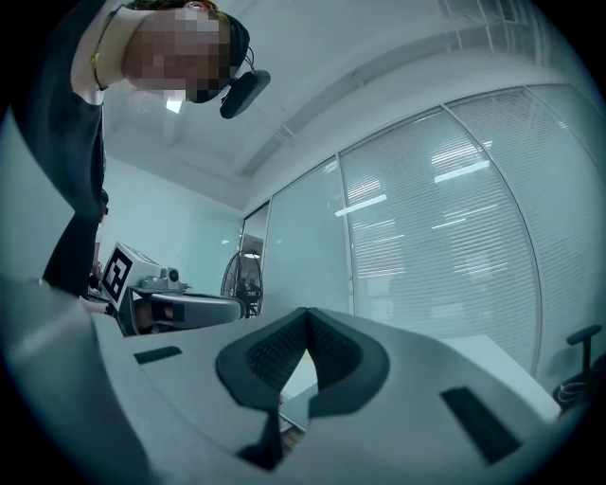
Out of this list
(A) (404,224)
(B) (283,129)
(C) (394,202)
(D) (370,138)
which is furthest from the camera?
(B) (283,129)

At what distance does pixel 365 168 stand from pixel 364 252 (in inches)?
27.60

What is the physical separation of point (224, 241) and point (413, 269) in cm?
251.7

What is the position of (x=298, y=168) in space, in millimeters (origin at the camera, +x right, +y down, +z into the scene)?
(-91, -915, 1694)

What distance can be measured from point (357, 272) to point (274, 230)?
1135 mm

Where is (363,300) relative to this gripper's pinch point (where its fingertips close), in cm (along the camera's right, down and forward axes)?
(36.3, 32.3, 70.9)

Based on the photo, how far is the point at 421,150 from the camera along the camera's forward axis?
746 mm

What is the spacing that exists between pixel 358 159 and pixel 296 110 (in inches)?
53.80

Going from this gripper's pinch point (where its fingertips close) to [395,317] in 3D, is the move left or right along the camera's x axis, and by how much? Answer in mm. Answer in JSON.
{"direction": "right", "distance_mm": 502}

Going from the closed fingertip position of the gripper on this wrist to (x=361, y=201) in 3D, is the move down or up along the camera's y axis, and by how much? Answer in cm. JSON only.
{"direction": "up", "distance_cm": 34.8}

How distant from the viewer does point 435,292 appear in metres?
0.557

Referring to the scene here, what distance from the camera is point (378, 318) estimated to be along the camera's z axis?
720mm

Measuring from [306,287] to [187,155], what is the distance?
308.9cm

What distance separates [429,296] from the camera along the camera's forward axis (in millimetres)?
573

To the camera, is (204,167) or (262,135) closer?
(262,135)

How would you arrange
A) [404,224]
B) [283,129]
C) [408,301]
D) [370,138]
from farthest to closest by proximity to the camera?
[283,129]
[370,138]
[404,224]
[408,301]

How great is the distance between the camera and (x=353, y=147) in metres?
1.199

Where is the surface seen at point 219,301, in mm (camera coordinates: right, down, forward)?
(-86, 61, 123)

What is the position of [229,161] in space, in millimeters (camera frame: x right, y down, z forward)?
(-1589, -1645, 2552)

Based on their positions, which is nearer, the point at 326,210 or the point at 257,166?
the point at 326,210

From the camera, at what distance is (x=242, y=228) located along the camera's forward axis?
2522mm

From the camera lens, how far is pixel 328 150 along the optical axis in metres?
1.409

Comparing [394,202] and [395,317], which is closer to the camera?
[395,317]

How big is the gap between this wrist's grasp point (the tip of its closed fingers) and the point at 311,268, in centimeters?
107.0

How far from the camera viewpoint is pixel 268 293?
4.809 feet

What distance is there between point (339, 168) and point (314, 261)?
0.893 m

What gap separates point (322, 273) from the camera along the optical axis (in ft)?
3.545
